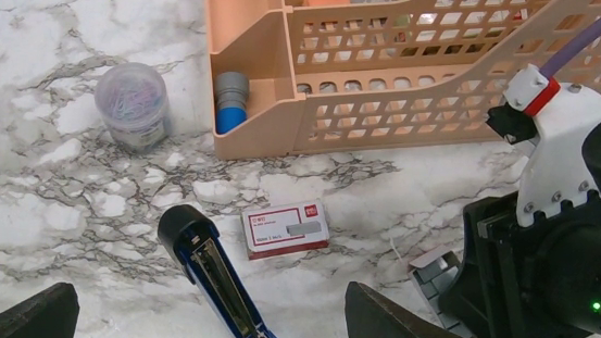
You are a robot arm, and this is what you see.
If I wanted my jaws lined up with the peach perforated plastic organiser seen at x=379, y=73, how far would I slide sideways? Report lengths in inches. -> My estimate is 5.9 inches to the right.
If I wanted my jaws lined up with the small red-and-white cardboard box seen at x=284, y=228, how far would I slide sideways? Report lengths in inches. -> My estimate is 2.0 inches to the right.
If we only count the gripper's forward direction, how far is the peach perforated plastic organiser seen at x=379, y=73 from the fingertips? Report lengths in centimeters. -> Looks like 32.0 centimeters.
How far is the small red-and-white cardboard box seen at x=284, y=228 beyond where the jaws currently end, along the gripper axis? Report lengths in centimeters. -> 17.1 centimeters more.
